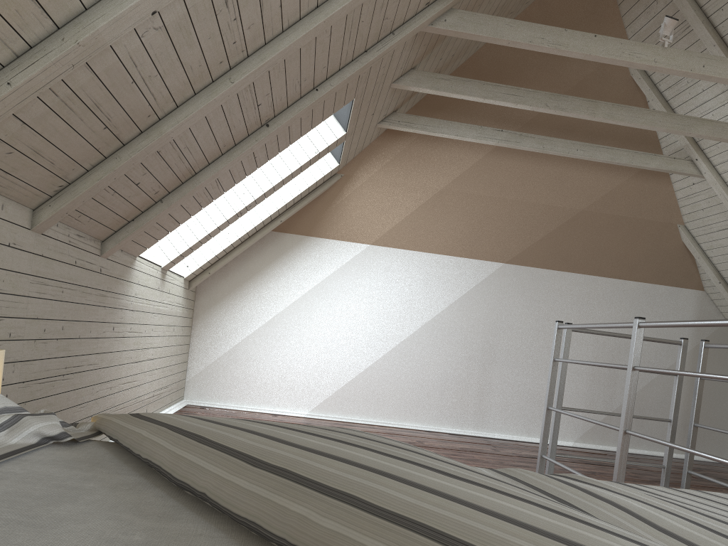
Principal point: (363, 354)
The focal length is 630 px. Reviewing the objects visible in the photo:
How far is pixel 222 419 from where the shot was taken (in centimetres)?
71

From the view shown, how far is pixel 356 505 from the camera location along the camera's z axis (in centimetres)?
41

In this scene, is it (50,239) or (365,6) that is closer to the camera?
(50,239)

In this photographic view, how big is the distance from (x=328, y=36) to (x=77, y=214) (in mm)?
981

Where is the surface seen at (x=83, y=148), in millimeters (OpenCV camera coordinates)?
(-722, -530, 1609)

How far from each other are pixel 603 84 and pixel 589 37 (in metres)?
1.45

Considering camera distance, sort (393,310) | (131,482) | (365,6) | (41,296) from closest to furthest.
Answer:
1. (131,482)
2. (41,296)
3. (365,6)
4. (393,310)

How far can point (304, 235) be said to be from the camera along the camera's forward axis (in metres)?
4.47

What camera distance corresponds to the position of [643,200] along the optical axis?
4323mm

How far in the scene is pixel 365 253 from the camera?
4.52 metres

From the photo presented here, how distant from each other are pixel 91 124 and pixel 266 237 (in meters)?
2.93

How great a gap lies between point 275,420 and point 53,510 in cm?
370

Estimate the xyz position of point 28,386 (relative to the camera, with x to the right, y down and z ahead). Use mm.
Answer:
(-986, 94, 1838)

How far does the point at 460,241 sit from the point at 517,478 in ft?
12.7

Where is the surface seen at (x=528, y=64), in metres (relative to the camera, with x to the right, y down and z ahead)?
(0.99, -1.75, 3.77)

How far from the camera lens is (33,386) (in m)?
1.87

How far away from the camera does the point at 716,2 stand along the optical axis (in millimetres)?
3054

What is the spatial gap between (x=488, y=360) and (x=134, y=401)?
2593mm

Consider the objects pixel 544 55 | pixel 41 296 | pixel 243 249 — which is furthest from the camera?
pixel 243 249

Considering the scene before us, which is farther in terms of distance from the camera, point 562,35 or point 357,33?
point 562,35

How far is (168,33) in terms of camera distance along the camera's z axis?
4.62ft

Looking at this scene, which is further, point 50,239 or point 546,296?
point 546,296

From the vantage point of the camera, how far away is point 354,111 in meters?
3.09
